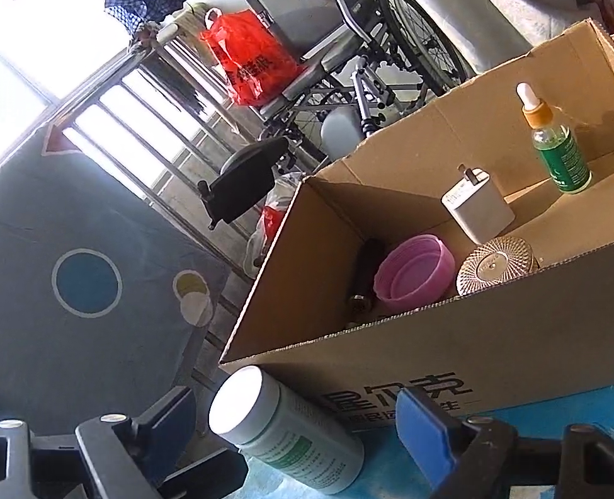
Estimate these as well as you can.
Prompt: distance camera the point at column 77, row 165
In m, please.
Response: 1.45

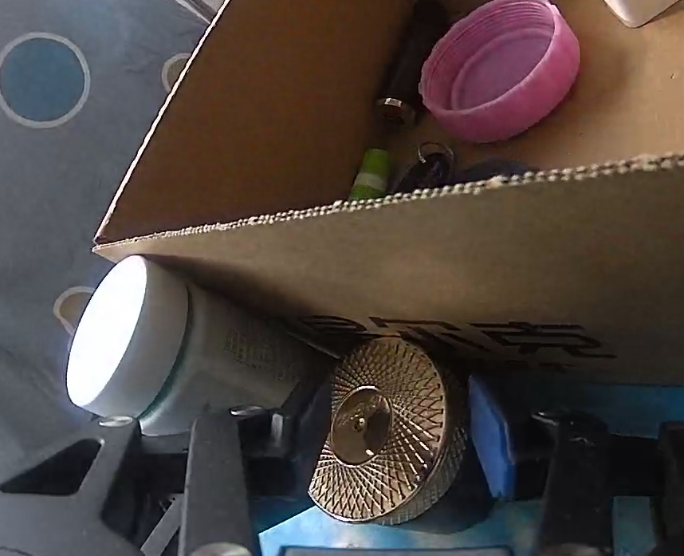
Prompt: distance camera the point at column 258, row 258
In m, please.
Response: 0.15

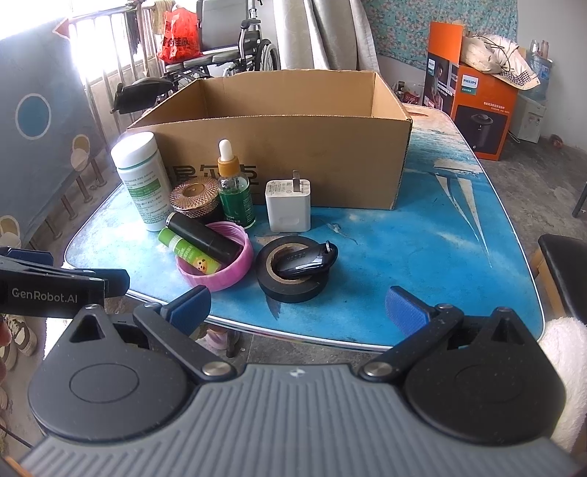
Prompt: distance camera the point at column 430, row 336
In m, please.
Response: 0.07

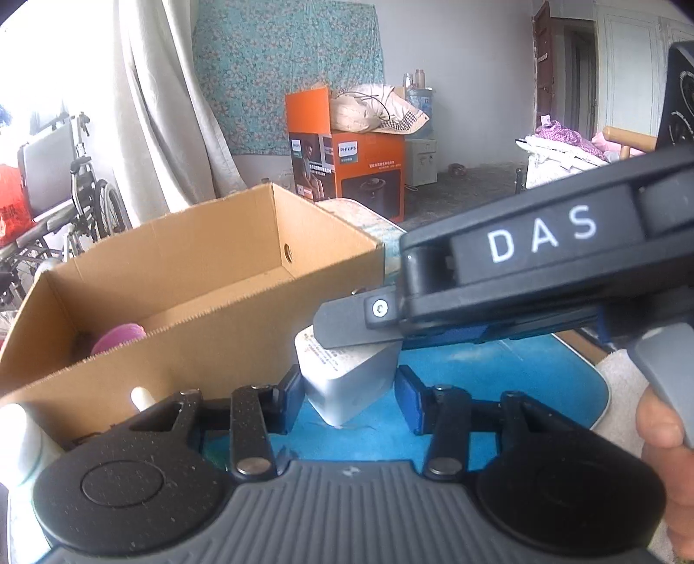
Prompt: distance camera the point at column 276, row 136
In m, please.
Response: 1.86

